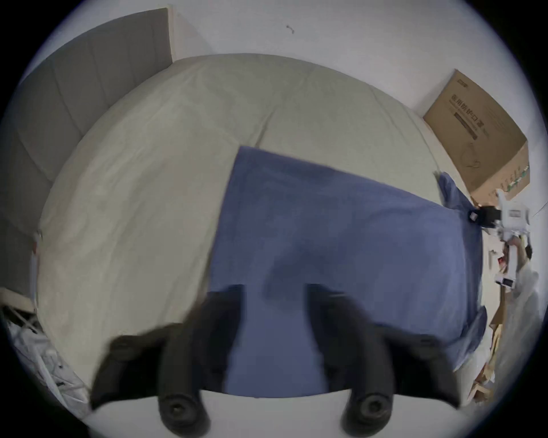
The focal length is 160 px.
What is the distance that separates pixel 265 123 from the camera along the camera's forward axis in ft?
0.721

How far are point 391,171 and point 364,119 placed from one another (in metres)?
0.166

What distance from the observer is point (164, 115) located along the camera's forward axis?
0.687ft

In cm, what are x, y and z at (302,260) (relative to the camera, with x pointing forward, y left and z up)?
(14.5, -2.6, -3.8)

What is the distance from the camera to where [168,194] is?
153mm

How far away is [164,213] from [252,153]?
0.403ft

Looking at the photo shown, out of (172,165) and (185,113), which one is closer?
(172,165)

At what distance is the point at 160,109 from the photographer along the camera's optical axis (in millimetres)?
218

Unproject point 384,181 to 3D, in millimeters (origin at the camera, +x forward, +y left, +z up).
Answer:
(213, -174, 61)

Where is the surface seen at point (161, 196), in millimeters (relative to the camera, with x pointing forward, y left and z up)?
(151, 124, 26)

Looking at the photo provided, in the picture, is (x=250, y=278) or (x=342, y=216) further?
(x=342, y=216)

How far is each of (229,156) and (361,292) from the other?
0.213 meters

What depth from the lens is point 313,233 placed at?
159mm

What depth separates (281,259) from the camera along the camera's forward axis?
14.3 cm

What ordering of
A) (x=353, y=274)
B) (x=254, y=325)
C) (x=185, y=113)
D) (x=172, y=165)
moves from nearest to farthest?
(x=254, y=325)
(x=353, y=274)
(x=172, y=165)
(x=185, y=113)

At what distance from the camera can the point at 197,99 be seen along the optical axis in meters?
0.238

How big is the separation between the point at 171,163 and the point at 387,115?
58.0cm

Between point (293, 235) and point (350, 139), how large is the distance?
0.211m

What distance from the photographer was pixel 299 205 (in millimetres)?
168

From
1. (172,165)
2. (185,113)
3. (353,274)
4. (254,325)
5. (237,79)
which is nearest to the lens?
(254,325)

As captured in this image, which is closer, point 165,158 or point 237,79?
point 165,158

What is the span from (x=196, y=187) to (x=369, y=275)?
209 mm

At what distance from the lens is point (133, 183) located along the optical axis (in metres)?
0.151
